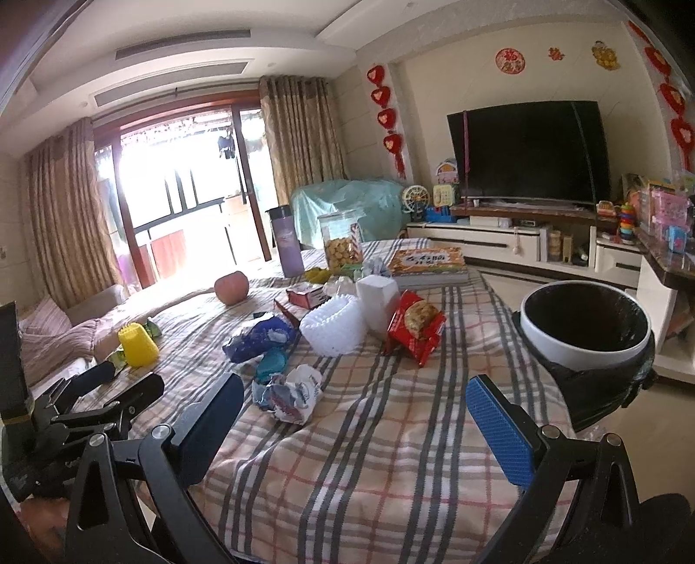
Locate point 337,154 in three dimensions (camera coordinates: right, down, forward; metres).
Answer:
(-0.183, -1.689, 2.809)

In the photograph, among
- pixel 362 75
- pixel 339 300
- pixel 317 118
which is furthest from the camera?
pixel 317 118

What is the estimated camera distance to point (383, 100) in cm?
202.9

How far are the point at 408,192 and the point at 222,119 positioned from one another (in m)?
2.633

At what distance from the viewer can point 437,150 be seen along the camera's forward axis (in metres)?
2.034

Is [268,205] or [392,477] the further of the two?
[268,205]

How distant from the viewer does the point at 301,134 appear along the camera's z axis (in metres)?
2.462

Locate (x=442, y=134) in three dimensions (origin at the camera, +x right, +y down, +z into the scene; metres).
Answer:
(0.778, -1.428, 1.916)

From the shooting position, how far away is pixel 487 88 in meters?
1.402

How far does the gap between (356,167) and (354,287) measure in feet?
9.446

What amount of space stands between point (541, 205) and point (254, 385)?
192.6 cm

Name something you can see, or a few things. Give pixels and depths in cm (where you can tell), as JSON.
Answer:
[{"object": "counter", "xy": [374, 468], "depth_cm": 17.7}, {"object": "crumpled wrapper", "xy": [289, 393], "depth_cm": 24.6}, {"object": "teal lid", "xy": [270, 365], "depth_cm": 32.9}, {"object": "white foam net", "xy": [331, 322]}, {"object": "blue bag", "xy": [257, 336], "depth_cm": 34.3}, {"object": "red snack packet", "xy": [415, 324], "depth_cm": 30.1}]

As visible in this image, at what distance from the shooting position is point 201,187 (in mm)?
3129

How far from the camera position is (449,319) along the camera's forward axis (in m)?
0.334

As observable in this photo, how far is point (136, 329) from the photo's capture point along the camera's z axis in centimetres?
38.9

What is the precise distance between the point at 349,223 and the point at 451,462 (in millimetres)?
548

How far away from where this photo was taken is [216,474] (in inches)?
7.12

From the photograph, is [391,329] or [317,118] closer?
[391,329]
